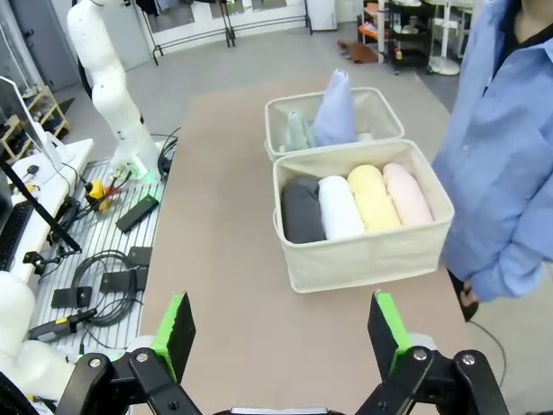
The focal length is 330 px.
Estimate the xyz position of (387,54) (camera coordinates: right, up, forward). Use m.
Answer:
(1.118, 1.543, 2.915)

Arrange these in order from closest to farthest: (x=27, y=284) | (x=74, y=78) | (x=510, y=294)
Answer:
(x=510, y=294), (x=27, y=284), (x=74, y=78)

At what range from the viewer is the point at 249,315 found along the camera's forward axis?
56.4 cm

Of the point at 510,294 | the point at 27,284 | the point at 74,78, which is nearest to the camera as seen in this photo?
the point at 510,294

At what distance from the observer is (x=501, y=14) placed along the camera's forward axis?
1.440ft

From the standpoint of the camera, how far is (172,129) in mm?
2634

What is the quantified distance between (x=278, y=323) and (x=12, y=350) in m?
0.47

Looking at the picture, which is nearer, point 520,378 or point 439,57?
point 520,378

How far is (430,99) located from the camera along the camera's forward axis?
2498mm

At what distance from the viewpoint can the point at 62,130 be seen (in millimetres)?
3163

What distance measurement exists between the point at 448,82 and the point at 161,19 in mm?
3525

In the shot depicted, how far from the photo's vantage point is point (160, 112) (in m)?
2.90

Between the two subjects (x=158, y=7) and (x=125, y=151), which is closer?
(x=125, y=151)

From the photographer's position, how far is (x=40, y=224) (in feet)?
3.10

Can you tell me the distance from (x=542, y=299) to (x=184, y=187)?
5.904ft

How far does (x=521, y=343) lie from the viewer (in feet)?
3.83

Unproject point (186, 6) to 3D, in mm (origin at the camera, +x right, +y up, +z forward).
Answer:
(-1149, 2594, 3554)

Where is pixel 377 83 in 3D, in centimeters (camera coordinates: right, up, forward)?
(92.6, 113.9, 275.0)

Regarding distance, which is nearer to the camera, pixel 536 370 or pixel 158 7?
pixel 536 370

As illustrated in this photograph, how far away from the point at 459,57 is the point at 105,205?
361.0cm

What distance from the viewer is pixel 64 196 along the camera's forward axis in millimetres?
1028

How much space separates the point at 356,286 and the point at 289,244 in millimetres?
176

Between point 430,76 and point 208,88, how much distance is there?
2.20m
